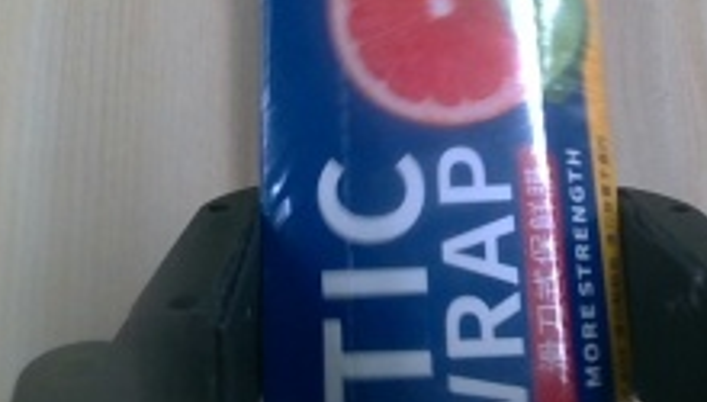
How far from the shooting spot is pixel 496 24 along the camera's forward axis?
8.8cm

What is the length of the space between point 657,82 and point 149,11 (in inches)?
4.35

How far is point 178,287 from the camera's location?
0.07 metres

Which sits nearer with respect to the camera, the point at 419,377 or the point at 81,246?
the point at 419,377

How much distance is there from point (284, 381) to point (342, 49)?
0.135 feet

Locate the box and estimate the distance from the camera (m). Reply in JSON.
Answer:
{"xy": [422, 56], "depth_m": 0.087}

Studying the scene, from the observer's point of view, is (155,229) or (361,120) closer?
(361,120)

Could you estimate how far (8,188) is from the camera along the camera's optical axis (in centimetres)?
14.3

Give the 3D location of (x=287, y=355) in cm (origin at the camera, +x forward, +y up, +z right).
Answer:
(8.2, -1.8, -0.8)

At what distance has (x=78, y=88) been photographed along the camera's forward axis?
14.7cm

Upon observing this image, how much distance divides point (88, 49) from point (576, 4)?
0.10m

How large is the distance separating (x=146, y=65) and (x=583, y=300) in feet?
0.35

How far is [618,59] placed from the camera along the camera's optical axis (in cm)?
15.0

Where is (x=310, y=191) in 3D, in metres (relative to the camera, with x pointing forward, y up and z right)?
(0.086, 0.001, -0.005)

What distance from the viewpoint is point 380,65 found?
3.45 inches

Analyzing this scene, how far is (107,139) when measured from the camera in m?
0.14

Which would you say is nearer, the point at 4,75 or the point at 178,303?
the point at 178,303

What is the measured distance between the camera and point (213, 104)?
0.481ft
